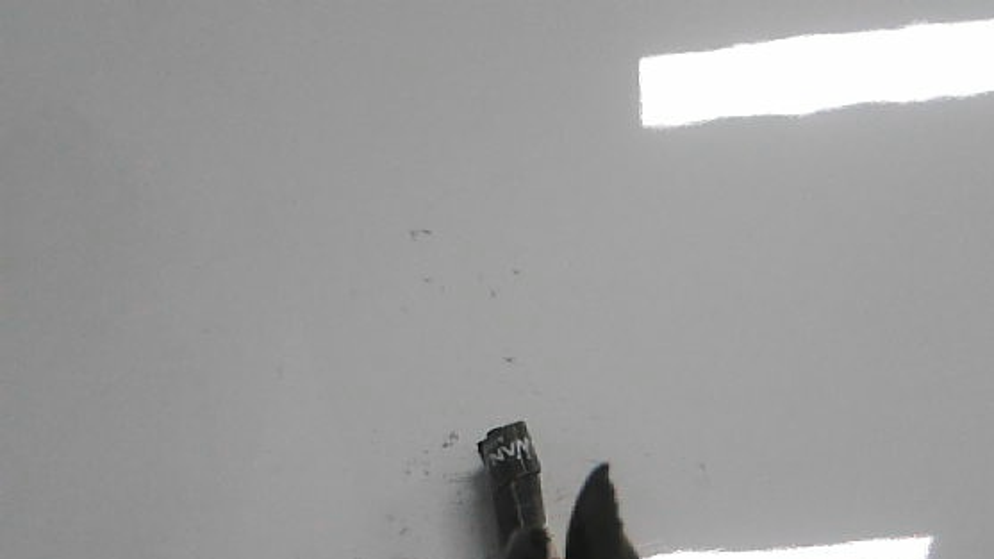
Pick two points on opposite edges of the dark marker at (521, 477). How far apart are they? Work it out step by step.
Actual span ≈ 1.8 cm
Opposite edges: (491, 486), (539, 473)
Span in pixels = √((539 - 491)² + (486 - 473)²) = 50 px
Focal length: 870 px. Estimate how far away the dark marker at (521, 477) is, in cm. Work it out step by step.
Depth = focal length · actual span / span in pixels = 870 · 1.8 / 50 = 31.3 cm
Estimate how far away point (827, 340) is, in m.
0.362
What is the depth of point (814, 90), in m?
0.389
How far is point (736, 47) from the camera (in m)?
0.394
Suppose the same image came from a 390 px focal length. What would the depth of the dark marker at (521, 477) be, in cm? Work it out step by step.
Depth = focal length · actual span / span in pixels = 390 · 1.8 / 50 = 14.0 cm
